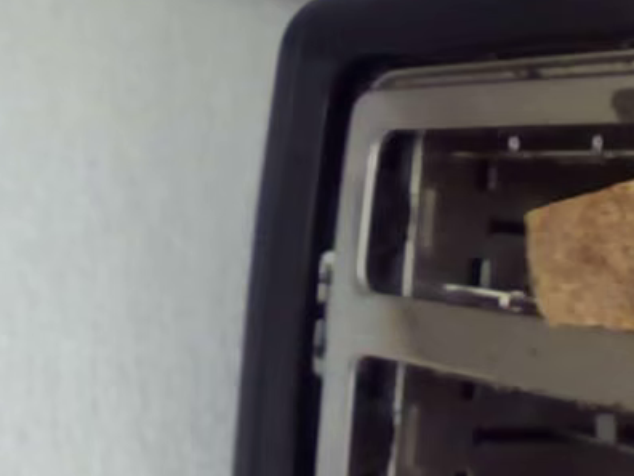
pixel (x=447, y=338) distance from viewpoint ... 34.8cm
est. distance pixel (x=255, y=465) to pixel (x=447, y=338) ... 9.4cm
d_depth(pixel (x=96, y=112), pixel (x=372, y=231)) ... 12.5cm
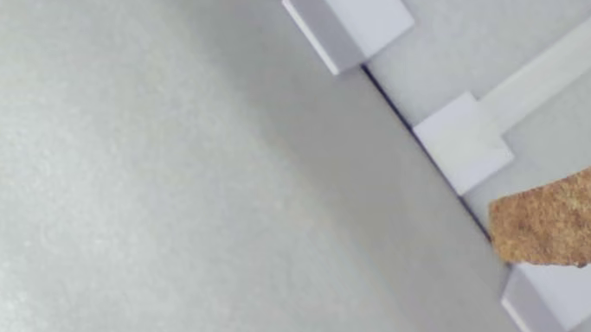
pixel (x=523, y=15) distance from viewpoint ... 53.3cm
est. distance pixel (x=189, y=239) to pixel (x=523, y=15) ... 33.7cm
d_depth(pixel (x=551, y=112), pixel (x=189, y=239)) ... 14.6cm
